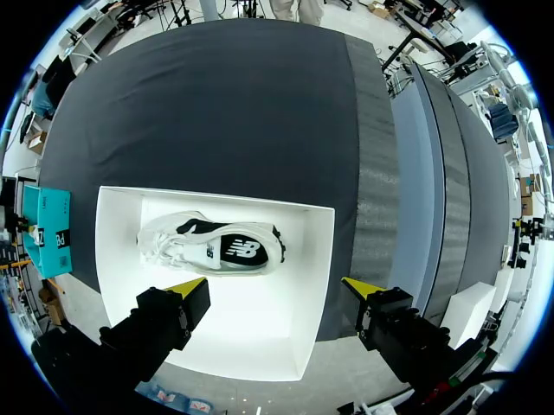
Measure the pale laced sneaker at (x=212, y=246) to pixel (x=199, y=239), straight line.
Answer: 23 millimeters
how far away is pixel (x=152, y=134) from the camera in this shot
Answer: That's 341 millimeters.
Can you tell how far the pale laced sneaker at (x=212, y=246) is from the camera?
Answer: About 265 millimeters.
Camera-to-pixel (x=389, y=203) range?
Answer: Close to 382 millimeters.
